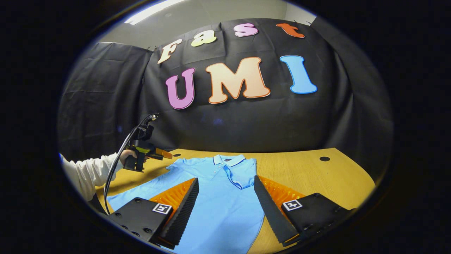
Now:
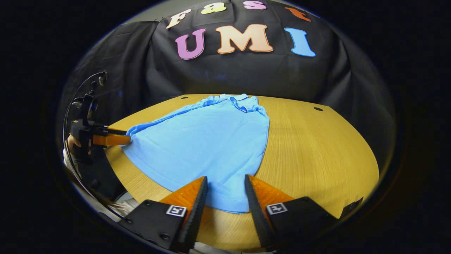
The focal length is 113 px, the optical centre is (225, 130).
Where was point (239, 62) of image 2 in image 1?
[234, 115]
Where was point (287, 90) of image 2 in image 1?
[289, 142]
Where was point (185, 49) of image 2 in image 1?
[176, 96]
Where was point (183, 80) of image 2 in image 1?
[175, 133]
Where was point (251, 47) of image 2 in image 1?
[245, 93]
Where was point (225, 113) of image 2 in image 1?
[217, 189]
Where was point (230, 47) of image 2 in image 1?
[222, 94]
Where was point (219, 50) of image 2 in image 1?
[210, 100]
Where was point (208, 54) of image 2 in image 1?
[199, 103]
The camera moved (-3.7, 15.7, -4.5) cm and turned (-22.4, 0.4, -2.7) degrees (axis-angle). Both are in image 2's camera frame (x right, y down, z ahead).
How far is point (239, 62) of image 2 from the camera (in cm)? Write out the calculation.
In image 1: (234, 115)
Lens distortion: too large to triangulate
Estimated depth ≈ 61.3 cm
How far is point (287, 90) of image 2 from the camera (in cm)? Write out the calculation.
In image 1: (289, 142)
Lens distortion: too large to triangulate
Estimated depth ≈ 61.8 cm
